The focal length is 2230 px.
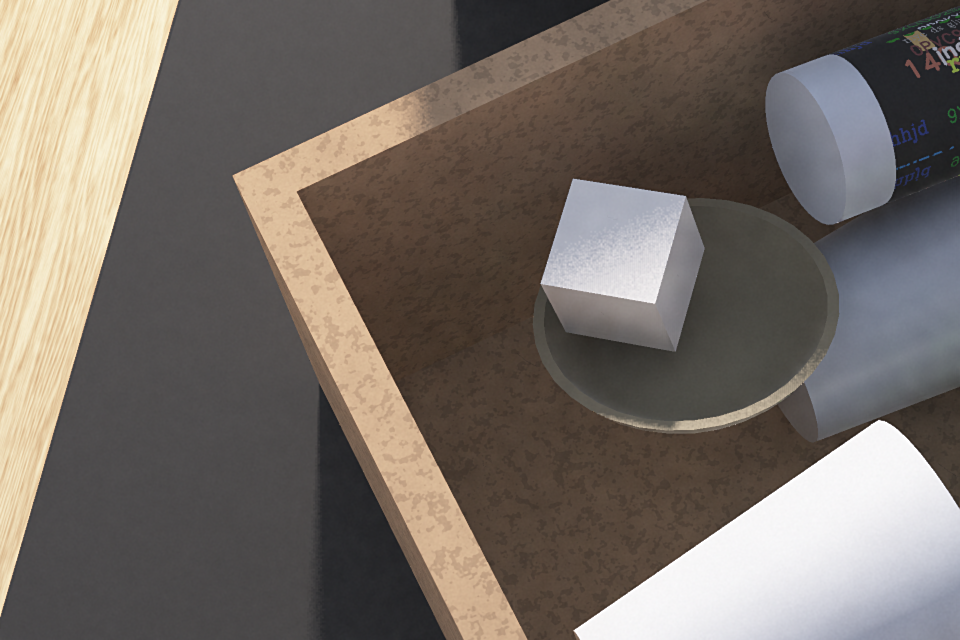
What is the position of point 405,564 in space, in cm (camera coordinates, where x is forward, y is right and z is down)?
(65.6, -2.2, 7.2)

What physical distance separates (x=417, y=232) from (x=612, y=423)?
0.300 ft

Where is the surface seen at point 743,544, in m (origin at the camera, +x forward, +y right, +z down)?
(0.520, 0.061, 0.052)

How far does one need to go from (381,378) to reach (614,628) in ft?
0.28

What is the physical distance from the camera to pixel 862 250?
61.5 cm

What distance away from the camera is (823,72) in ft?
1.93

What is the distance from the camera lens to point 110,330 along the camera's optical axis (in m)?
0.71

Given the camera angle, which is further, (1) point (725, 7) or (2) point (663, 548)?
(2) point (663, 548)

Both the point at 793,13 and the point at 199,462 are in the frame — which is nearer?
the point at 793,13

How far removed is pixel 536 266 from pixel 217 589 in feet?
0.44

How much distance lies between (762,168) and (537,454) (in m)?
0.11

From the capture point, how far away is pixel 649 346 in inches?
23.50

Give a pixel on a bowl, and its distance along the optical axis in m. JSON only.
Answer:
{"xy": [725, 335], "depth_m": 0.607}

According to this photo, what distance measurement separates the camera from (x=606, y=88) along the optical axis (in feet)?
1.98

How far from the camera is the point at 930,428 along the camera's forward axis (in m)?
0.65

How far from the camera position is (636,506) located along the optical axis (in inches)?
25.68

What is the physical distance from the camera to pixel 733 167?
66.8 centimetres

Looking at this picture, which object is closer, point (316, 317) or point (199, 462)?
point (316, 317)
